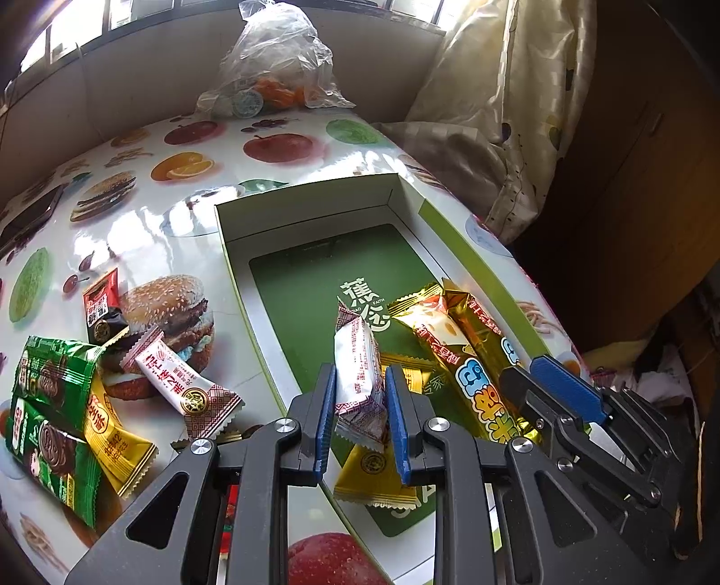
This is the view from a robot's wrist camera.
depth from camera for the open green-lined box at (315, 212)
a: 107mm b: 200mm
b
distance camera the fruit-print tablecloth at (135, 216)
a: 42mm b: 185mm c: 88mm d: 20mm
b
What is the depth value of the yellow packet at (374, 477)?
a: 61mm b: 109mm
b
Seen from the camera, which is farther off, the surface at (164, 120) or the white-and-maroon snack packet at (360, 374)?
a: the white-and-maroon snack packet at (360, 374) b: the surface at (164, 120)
b
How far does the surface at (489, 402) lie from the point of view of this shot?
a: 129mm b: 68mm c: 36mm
a
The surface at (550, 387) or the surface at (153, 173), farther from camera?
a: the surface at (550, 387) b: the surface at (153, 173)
b
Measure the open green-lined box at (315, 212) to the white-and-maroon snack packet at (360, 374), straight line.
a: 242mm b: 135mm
b
